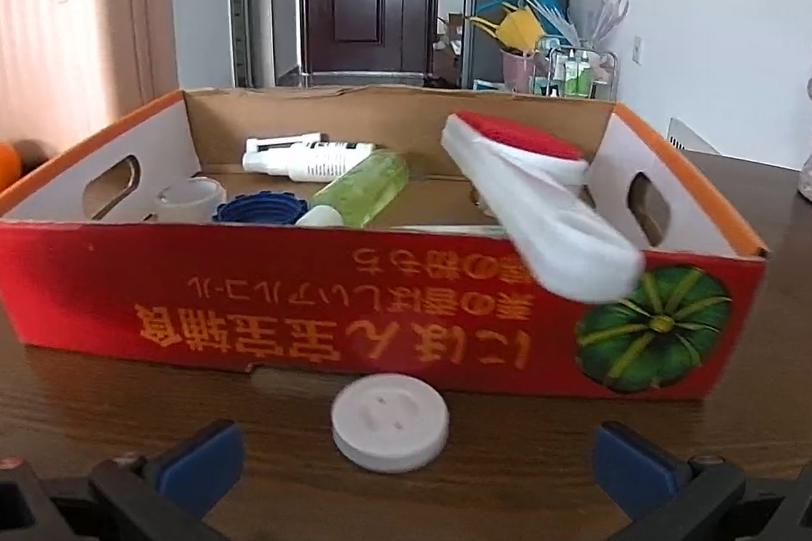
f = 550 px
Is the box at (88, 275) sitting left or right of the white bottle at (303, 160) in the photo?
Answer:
Left
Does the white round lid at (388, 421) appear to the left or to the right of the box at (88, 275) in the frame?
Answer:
Right
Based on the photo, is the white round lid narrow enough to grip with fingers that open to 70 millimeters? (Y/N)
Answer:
Y
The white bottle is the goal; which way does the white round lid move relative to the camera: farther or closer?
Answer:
Farther
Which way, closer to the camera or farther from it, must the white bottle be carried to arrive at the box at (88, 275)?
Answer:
Closer
